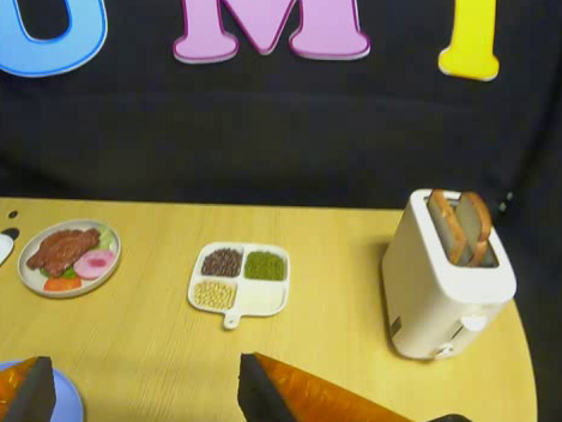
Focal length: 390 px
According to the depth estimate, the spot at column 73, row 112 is 27.1 in from the camera.
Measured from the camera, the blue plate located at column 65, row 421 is 14.7 in away.
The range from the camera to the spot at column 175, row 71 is 25.9 in.
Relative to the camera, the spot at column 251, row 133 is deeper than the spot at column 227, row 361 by 10.2 in.
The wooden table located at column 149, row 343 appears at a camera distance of 20.2 in.
